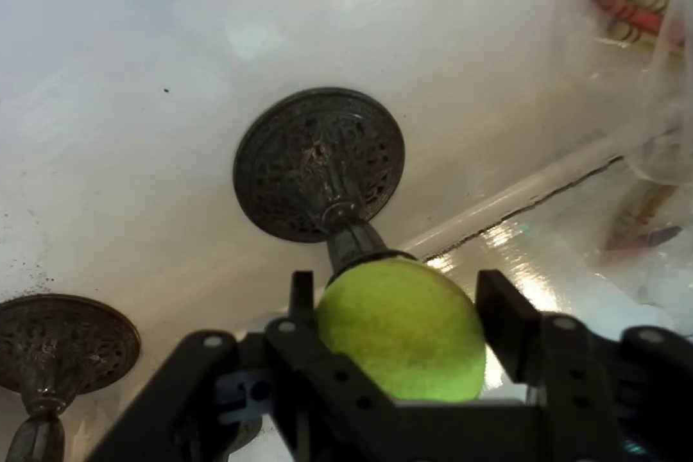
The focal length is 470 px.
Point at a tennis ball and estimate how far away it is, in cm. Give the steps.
Pixel: (399, 319)
Opposite edges: (339, 276), (481, 385)
Span in pixels = sqrt((481 - 339)**2 + (385 - 276)**2) = 179 px
Actual span ~ 5.5 cm
Depth = focal length * actual span / span in pixels = 470 * 5.5 / 179 = 14.4 cm
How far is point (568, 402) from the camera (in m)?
0.09
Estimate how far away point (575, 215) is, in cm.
32.2
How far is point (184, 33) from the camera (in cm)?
19.3
